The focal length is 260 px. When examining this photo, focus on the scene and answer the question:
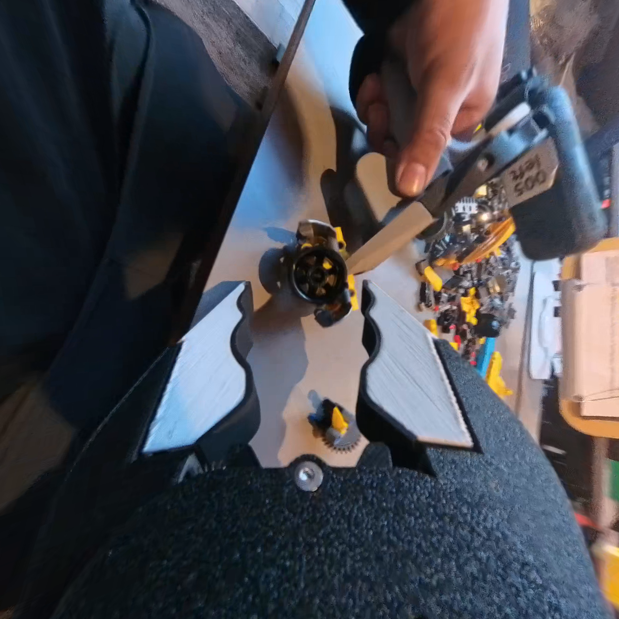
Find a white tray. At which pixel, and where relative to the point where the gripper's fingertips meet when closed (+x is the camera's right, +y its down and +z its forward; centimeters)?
(546, 335), offset (52.3, 7.1, 42.0)

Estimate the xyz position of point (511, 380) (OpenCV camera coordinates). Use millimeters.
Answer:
(356, 125, 458)

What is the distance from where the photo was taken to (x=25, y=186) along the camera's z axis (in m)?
0.097

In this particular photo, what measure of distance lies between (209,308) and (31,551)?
18.9 centimetres

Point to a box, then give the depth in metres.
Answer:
(596, 335), 0.438 metres

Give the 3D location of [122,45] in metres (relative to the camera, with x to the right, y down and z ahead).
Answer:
(-0.140, -0.198, 0.196)

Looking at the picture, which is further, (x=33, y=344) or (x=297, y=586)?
(x=33, y=344)

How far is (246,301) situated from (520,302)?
22.20 inches

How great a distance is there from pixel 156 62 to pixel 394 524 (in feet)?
1.051

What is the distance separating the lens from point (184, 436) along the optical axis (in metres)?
0.062

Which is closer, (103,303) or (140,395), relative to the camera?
(140,395)

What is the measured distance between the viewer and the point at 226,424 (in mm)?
65

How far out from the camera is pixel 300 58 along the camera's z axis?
18.1 centimetres

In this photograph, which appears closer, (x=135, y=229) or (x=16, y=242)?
(x=16, y=242)

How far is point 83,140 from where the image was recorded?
127 mm

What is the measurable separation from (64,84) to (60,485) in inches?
8.45

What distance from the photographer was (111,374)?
0.181 m

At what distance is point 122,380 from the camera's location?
188 millimetres

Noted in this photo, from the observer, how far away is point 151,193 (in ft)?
0.666
